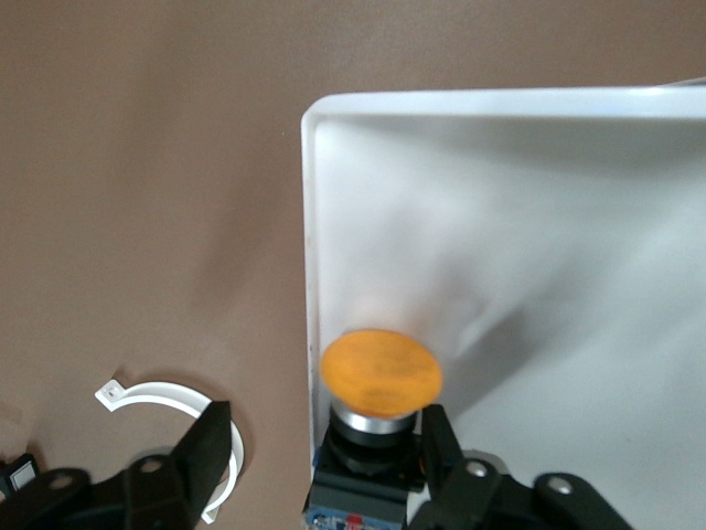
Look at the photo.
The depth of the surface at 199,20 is 32.4 centimeters.
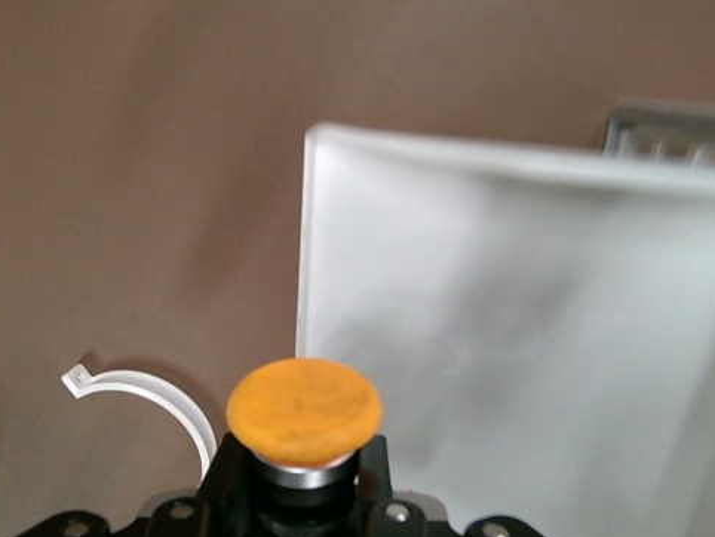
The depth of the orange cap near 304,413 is 13.7 centimeters.
